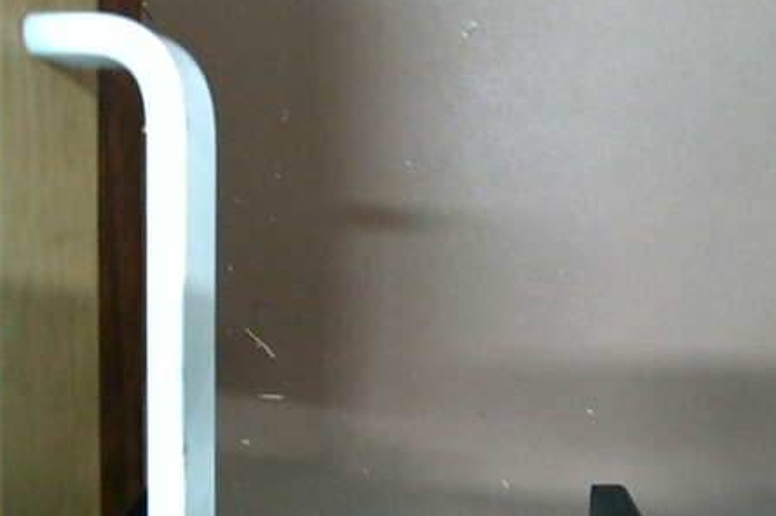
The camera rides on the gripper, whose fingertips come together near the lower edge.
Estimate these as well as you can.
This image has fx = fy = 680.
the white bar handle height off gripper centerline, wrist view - 10.4 centimetres up
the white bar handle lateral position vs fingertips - 5.4 centimetres to the left
